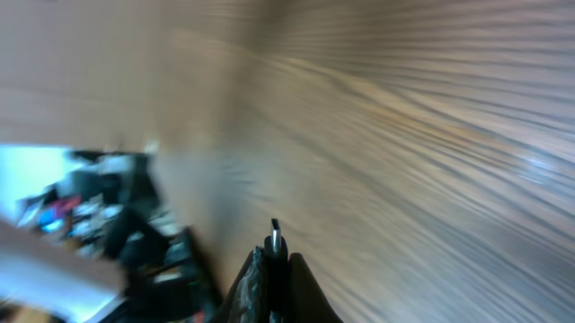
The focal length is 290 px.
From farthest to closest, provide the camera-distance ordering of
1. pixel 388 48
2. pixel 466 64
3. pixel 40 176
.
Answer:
pixel 40 176, pixel 388 48, pixel 466 64

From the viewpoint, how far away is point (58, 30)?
27.23 inches

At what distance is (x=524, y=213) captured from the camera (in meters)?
0.157

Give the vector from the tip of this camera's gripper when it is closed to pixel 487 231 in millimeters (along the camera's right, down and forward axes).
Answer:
(120, 8, 76)

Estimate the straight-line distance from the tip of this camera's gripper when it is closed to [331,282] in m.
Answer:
0.198

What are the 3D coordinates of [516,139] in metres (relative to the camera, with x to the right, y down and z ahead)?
(0.129, -0.012, 0.161)

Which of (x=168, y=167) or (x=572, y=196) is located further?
(x=168, y=167)

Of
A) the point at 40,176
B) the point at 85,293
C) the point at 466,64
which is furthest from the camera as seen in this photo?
the point at 40,176

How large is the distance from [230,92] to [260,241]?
234 mm

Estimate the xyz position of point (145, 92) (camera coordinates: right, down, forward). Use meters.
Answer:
(-0.395, -0.190, 0.820)

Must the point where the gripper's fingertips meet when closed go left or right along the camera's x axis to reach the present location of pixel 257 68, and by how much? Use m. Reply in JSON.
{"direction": "left", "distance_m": 0.037}

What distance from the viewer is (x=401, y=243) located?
216 millimetres

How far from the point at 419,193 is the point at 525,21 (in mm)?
116

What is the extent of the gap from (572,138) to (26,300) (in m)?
0.474

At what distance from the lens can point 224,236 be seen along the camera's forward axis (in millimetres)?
466

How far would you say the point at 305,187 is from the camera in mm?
306

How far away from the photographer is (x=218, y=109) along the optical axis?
1.626ft

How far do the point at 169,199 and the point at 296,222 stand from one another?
52.3 cm

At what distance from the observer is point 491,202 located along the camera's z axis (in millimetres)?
169

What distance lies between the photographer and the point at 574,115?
0.143 m

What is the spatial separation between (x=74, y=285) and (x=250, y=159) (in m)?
0.250

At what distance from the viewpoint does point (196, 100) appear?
0.591 m

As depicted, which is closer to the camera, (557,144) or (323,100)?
(557,144)

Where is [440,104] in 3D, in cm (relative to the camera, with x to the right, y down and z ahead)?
(10.4, -3.7, 19.4)

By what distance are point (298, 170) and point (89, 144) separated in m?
0.734

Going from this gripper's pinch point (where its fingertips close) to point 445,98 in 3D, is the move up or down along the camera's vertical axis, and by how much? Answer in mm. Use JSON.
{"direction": "up", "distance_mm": 76}

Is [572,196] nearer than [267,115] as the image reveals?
Yes
